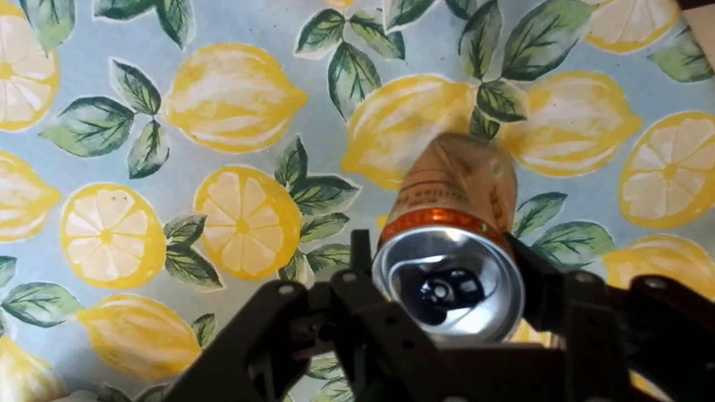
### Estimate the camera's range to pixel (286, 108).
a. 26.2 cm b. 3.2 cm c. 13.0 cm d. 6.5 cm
a. 26.2 cm

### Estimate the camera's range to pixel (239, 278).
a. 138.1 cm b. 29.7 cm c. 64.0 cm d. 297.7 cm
b. 29.7 cm

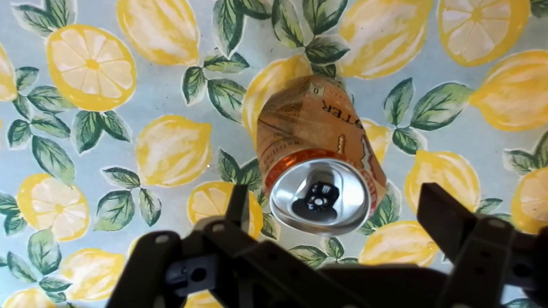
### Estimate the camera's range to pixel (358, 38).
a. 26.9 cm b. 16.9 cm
a. 26.9 cm

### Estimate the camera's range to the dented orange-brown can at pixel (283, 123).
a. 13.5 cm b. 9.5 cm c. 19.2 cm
c. 19.2 cm

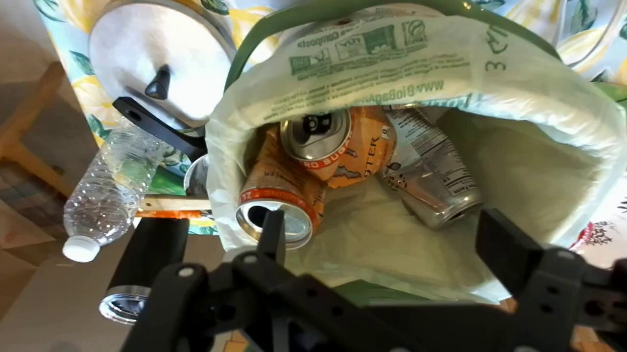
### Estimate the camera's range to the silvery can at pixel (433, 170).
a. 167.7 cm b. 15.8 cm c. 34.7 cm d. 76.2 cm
c. 34.7 cm

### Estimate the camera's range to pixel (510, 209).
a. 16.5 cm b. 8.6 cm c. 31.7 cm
c. 31.7 cm

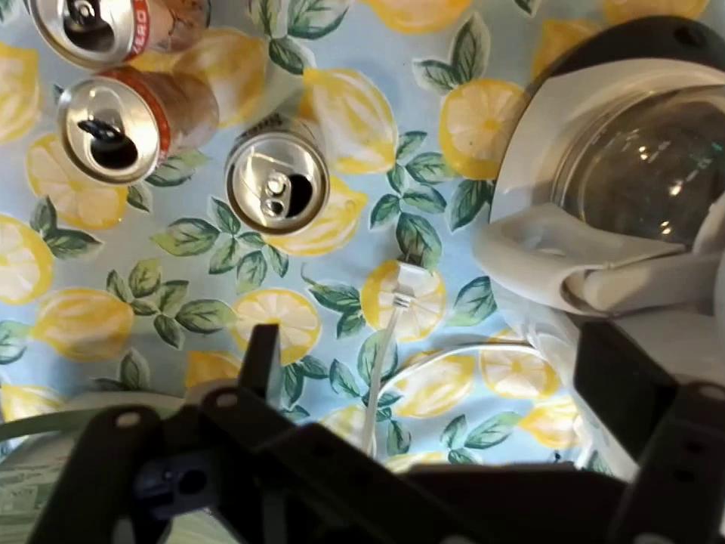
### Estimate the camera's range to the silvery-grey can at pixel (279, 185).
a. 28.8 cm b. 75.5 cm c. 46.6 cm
a. 28.8 cm

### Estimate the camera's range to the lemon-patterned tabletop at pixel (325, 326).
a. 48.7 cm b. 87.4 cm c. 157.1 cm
a. 48.7 cm

